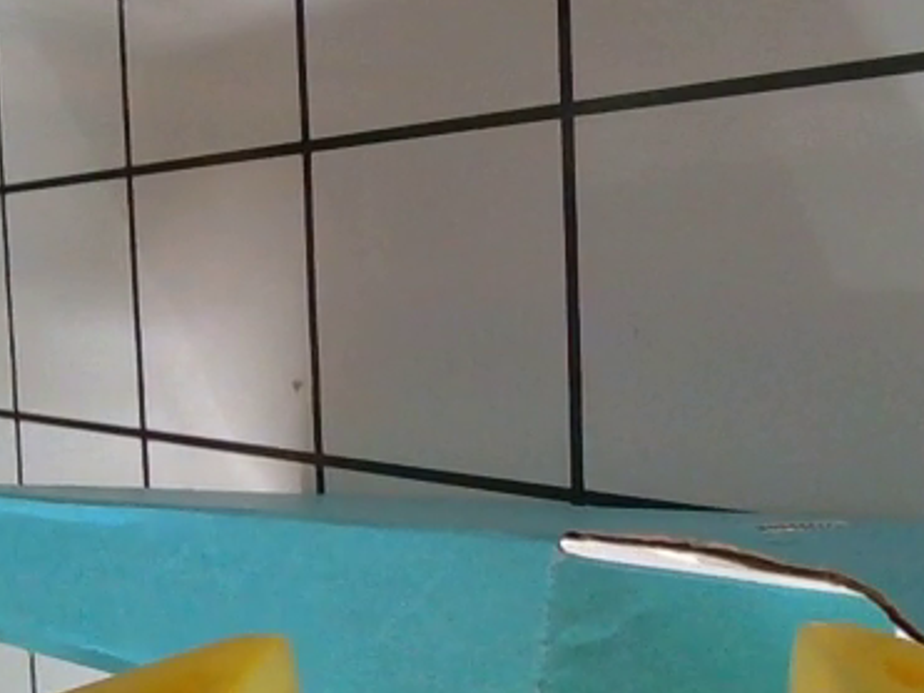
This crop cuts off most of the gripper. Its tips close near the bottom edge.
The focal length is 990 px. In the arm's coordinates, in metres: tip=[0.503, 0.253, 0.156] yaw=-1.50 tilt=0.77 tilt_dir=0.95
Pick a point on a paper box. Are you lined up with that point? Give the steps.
Paper box: pixel (481, 639)
Where the gripper would land if lowered straight down: (587, 658)
Gap right in the picture ~ -0.013 m
Gap up in the picture ~ 0.000 m
Picture right, in the arm's axes = (cos(yaw), sin(yaw)) = (cos(-1.50), sin(-1.50)) = (0.071, -0.997)
Picture up, in the arm's axes = (-sin(yaw), cos(yaw)) = (0.997, 0.071)
Move = gap right * picture right + gap up * picture up = -0.013 * (0.071, -0.997) + 0.000 * (0.997, 0.071) = (-0.001, 0.013) m
Goal = tip + move = (0.503, 0.253) + (-0.001, 0.013) = (0.502, 0.266) m
Length of the move = sqrt((-0.001)**2 + 0.013**2) = 0.013 m
Lined up (within 0.02 m)? 0.013 < 0.02, so yes
